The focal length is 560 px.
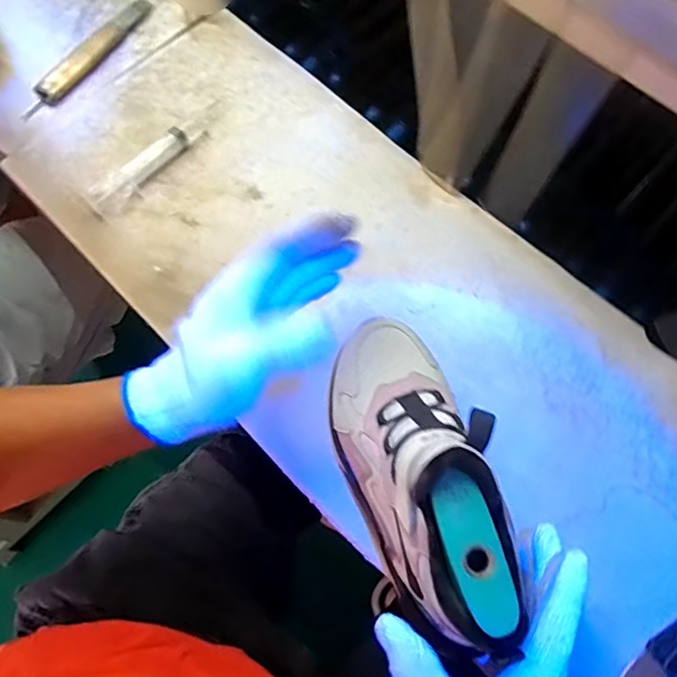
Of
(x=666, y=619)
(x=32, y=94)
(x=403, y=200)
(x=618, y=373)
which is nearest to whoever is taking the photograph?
(x=666, y=619)

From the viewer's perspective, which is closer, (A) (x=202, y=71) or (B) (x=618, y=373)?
(B) (x=618, y=373)

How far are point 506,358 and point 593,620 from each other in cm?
20.8

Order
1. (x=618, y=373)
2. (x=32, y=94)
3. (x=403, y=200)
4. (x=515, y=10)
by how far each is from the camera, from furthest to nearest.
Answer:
(x=32, y=94) → (x=403, y=200) → (x=618, y=373) → (x=515, y=10)

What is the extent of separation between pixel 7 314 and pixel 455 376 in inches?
21.72

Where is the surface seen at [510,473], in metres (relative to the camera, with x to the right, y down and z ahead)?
(0.138, 0.108, 0.444)

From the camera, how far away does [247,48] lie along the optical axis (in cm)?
61.5

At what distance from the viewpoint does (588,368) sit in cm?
46.9

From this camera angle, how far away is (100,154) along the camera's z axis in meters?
0.571

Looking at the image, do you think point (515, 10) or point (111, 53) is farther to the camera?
point (111, 53)

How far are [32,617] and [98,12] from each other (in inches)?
25.89

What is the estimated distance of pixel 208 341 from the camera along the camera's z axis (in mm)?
341

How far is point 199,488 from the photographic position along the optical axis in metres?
0.619

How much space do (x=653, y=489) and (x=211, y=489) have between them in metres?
0.431

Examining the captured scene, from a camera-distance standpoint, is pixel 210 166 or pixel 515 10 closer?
pixel 515 10

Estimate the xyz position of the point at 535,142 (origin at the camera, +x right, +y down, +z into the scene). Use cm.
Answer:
(16.1, -16.0, 45.2)

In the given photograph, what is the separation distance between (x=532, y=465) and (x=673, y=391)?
0.136 metres

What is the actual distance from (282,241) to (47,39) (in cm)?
49.1

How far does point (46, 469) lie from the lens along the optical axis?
0.382 meters

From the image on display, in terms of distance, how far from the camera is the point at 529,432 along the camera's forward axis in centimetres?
45.7

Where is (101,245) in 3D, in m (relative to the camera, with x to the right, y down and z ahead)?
(-0.221, -0.087, 0.532)

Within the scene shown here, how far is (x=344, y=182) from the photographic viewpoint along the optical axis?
0.547m

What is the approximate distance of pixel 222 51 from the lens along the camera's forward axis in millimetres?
616
